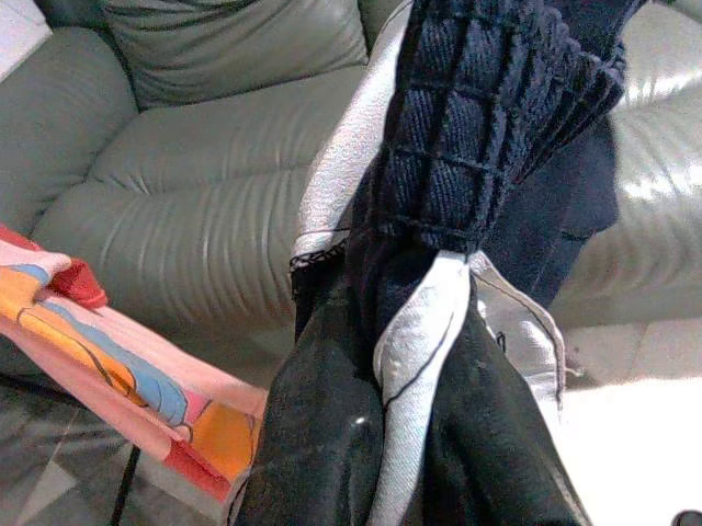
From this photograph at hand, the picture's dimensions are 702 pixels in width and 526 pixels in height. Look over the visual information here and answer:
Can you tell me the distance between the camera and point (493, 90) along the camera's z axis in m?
0.06

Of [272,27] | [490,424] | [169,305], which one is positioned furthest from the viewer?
[272,27]

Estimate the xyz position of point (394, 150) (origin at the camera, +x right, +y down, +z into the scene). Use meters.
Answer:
(0.006, -0.016, 0.062)

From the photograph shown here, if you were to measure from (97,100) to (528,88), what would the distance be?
0.96 m

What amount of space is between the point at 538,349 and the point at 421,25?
8.1 cm

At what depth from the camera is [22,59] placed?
0.80 meters

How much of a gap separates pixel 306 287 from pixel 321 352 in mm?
35

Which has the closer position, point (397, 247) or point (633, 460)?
point (397, 247)

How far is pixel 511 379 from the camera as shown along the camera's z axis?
0.06 meters

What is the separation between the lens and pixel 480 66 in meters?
0.06

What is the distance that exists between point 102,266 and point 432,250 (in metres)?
0.67

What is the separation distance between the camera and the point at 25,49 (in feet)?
2.67

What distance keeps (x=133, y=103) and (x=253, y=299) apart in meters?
0.57

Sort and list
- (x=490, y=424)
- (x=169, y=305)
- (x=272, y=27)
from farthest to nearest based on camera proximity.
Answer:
(x=272, y=27) > (x=169, y=305) > (x=490, y=424)

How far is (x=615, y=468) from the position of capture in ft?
2.29

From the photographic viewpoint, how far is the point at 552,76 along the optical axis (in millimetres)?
71

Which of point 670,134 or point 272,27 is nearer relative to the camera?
point 670,134

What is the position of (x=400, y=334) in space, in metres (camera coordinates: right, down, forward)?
(0.006, 0.010, 0.060)

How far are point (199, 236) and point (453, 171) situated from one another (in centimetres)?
59.5

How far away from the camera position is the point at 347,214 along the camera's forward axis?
0.10 metres

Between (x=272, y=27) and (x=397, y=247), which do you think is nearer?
(x=397, y=247)

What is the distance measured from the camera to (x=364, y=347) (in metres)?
0.07

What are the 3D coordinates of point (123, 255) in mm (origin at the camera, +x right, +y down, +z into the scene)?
(-323, -9, 625)
